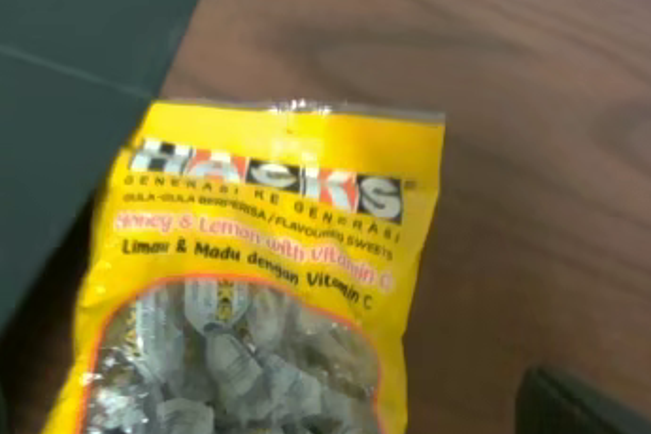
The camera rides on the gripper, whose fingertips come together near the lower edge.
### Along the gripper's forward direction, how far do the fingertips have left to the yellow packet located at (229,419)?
4.6 cm

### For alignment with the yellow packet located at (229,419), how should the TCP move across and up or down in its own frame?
left by 0.6 cm, down by 4.7 cm

